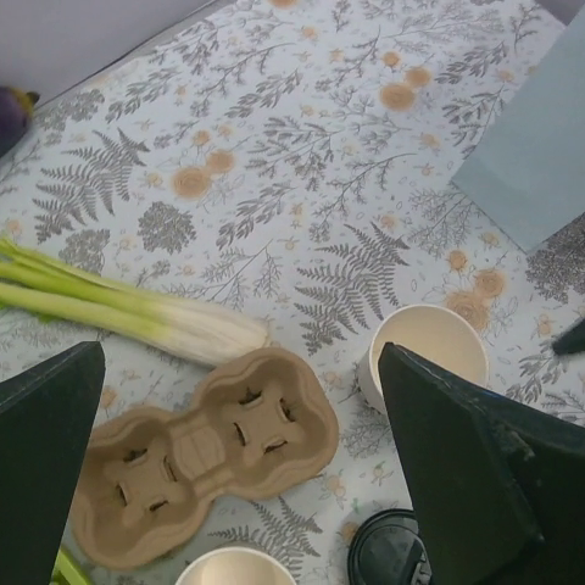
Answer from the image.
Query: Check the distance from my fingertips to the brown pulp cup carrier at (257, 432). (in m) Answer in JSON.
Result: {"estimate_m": 0.274}
